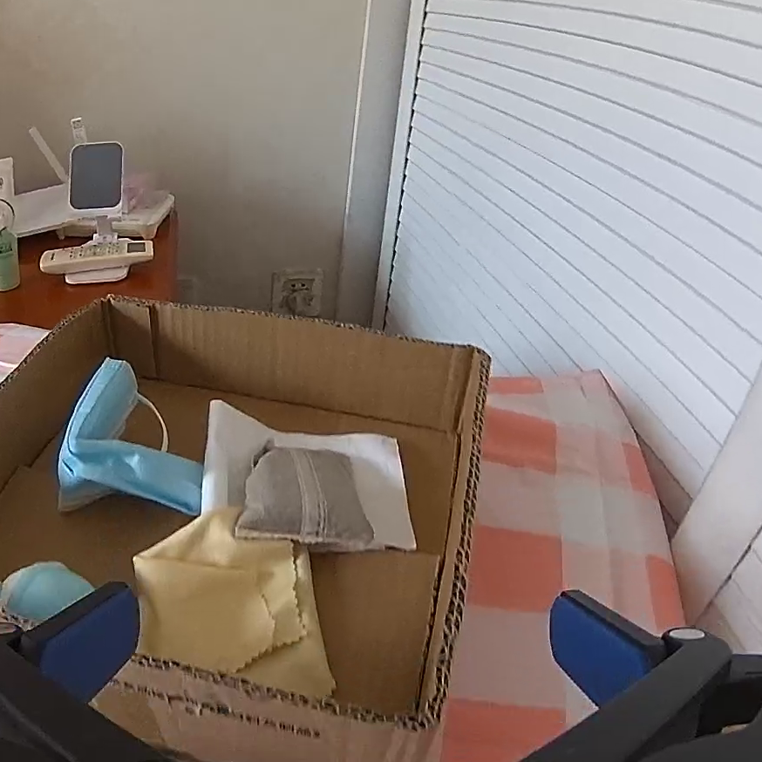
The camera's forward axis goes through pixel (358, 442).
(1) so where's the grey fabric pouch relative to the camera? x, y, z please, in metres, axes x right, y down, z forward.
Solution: (-0.020, 0.025, 0.310)
